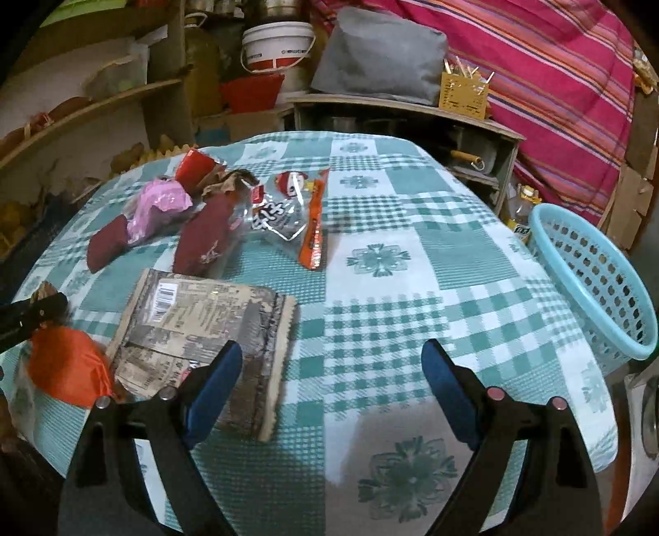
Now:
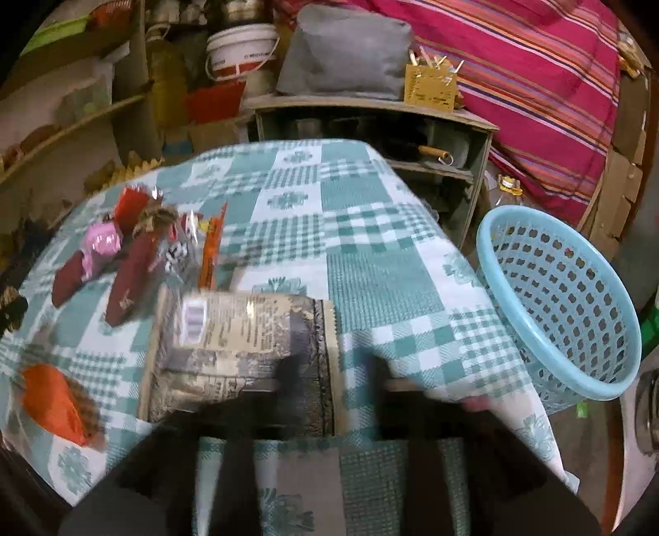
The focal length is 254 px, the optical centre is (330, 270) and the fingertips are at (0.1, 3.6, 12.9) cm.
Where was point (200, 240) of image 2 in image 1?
[305, 198]
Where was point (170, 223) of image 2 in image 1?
[250, 186]
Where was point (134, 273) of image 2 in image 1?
[217, 229]
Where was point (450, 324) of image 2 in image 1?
[526, 286]
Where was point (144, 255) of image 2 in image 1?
[223, 215]
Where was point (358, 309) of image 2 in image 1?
[454, 272]
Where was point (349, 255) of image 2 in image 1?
[433, 230]
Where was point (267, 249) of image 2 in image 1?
[355, 220]
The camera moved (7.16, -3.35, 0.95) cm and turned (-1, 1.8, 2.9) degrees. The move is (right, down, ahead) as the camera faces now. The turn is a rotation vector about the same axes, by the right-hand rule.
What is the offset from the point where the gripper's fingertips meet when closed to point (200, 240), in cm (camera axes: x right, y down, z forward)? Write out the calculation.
Same point in image 1: (305, 198)
Lens distortion: too large to triangulate
Depth by eye ~ 17.9 cm
Right of the camera ~ -10.2 cm
Down from the camera ~ -2.3 cm
From the fingertips = (right, down, depth) - fingertips = (-10.2, -2.3, 17.9) - (0.1, 3.6, 12.9) = (-10.3, -5.9, 5.0) cm
Between the fingers? no
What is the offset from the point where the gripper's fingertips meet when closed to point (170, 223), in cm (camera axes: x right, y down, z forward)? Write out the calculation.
Same point in image 1: (250, 186)
Lens distortion: too large to triangulate
Depth by eye ~ 21.3 cm
Right of the camera ~ -15.9 cm
Down from the camera ~ -4.7 cm
From the fingertips = (right, down, depth) - fingertips = (-15.9, -4.7, 21.3) - (0.1, 3.6, 12.9) = (-16.0, -8.3, 8.4) cm
Between the fingers? no
